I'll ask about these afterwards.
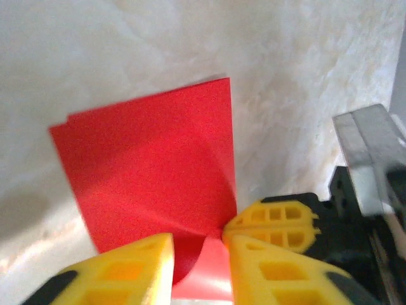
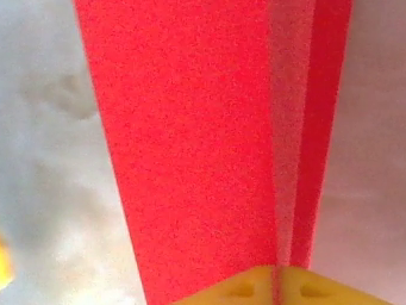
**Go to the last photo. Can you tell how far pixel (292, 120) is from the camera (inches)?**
About 4.7 in.

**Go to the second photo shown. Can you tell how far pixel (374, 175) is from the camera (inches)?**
The depth is 4.8 in.

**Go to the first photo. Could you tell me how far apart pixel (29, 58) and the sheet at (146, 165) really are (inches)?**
Around 2.6 in, point to point.

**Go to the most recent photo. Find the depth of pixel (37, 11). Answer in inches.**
It's about 9.1 in away.

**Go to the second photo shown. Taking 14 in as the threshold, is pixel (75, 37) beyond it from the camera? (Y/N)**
N

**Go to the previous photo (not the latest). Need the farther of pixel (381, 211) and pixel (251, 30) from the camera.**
Pixel (251, 30) is farther.

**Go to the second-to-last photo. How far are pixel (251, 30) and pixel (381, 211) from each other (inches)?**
The distance is about 4.9 in.

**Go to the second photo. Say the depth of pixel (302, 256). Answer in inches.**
Depth: 5.4 in.

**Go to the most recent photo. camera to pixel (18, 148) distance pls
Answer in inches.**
Approximately 10.0 in.

